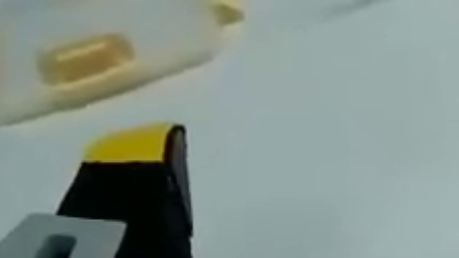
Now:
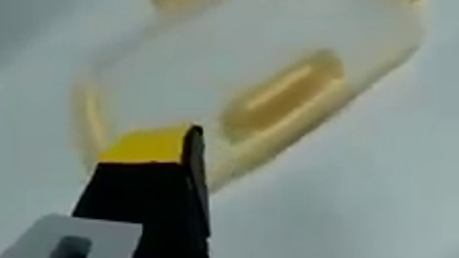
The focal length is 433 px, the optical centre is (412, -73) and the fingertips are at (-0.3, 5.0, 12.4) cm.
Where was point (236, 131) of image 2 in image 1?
[49, 76]
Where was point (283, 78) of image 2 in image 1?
[84, 46]
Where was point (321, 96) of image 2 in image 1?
[118, 70]
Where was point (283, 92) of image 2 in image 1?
[83, 56]
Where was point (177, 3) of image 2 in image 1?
out of view
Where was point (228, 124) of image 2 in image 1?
[43, 69]
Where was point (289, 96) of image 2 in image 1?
[89, 61]
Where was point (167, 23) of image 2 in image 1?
out of view
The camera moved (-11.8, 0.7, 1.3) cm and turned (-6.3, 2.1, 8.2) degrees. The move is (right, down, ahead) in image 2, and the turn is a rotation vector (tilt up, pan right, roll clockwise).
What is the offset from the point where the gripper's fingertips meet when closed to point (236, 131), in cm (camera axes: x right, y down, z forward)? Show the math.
Same point in image 1: (49, 76)
Lens distortion: too large to triangulate
Depth by eye ≈ 15.2 cm
Right of the camera ≈ -7.2 cm
Down from the camera ≈ 8.3 cm
From the fingertips = (right, down, depth) - fingertips = (-7.2, 8.3, 15.2) - (-0.3, 5.0, 12.4) = (-6.9, 3.3, 2.8) cm
If I closed now, would that point be between the fingertips? no
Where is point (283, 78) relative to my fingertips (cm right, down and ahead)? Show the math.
Same point in image 1: (84, 46)
Lens distortion: too large to triangulate
Depth by eye ≈ 16.2 cm
Right of the camera ≈ -5.2 cm
Down from the camera ≈ 6.1 cm
From the fingertips = (right, down, depth) - fingertips = (-5.2, 6.1, 16.2) - (-0.3, 5.0, 12.4) = (-4.9, 1.1, 3.8) cm
If I closed now, would that point be between the fingertips? no
